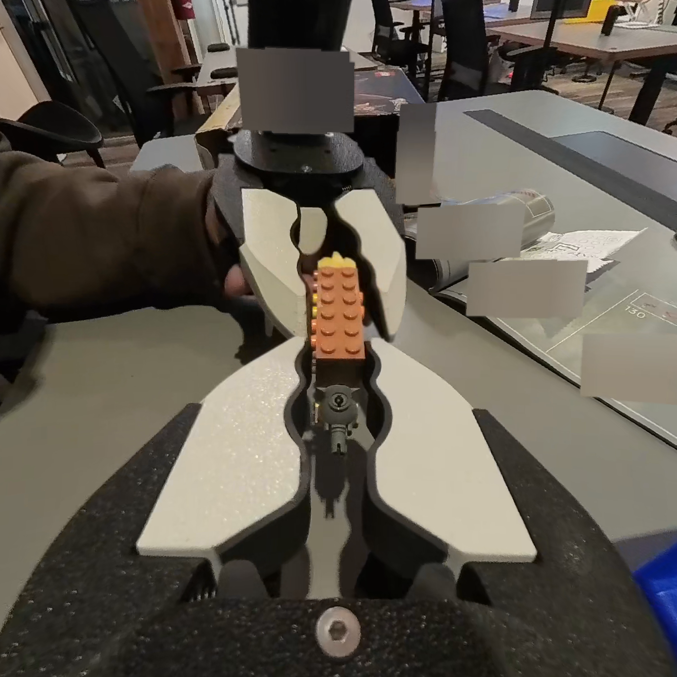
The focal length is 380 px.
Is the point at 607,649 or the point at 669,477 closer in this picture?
the point at 607,649

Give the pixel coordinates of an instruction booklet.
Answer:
(622, 354)

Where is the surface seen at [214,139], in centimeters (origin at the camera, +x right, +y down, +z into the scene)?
(-13.7, -21.8, 44.1)

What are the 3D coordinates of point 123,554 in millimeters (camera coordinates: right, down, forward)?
(-35, 35, 59)

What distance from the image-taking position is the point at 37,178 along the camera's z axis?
0.956ft

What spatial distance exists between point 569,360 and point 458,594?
230 mm

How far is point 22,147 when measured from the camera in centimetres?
39.4

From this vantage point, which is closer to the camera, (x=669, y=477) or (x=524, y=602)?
(x=524, y=602)

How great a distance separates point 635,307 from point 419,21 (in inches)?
195.65

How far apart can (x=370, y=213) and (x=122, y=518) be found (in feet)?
0.58

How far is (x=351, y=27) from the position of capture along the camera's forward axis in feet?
15.86

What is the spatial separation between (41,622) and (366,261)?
160 mm

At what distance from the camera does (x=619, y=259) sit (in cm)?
33.3

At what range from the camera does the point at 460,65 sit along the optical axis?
221.3 cm

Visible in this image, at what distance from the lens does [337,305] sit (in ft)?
0.46

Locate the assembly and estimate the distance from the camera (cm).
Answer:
(339, 310), 13.9 cm

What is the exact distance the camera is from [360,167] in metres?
0.22

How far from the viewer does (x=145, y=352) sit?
0.943 feet
